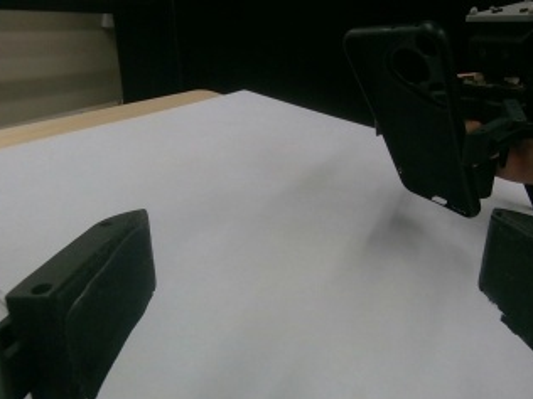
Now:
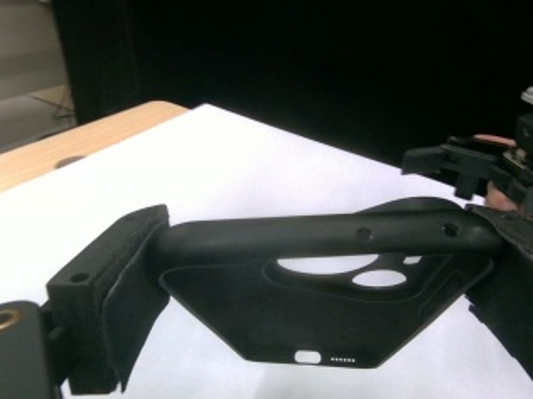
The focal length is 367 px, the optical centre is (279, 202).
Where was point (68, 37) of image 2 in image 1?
[126, 53]
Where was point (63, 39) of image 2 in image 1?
[122, 55]
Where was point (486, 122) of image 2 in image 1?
hidden
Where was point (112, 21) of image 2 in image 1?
[164, 39]
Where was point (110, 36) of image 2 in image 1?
[162, 53]
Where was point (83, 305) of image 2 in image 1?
on the gripper
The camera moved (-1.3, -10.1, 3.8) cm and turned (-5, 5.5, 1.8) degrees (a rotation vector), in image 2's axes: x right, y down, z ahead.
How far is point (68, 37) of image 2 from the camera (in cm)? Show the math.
In image 1: (126, 53)
Lens distortion: small
Corrected for the turn = (126, 53) rotated by (5, -5.5, -1.8) degrees = (70, 12)
Shift in y = 12 - 37 = -25 px
Pixels from centre = 12 - 202 = -190 px
Depth = (focal length * move down - pixels from centre * move ahead) / shift = (367 * (-10.1) - (-190) * 3.8) / (-25) = (-3706.7 - (-722)) / (-25) = -2984.7 / (-25) = 119.4 cm
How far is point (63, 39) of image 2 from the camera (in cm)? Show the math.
In image 1: (122, 55)
Lens distortion: small
Corrected for the turn = (122, 55) rotated by (5, -5.5, -1.8) degrees = (65, 14)
Shift in y = 14 - 39 = -25 px
Pixels from centre = 14 - 202 = -188 px
Depth = (focal length * move down - pixels from centre * move ahead) / shift = (367 * (-10.1) - (-188) * 3.8) / (-25) = (-3706.7 - (-714.4)) / (-25) = -2992.3 / (-25) = 119.7 cm
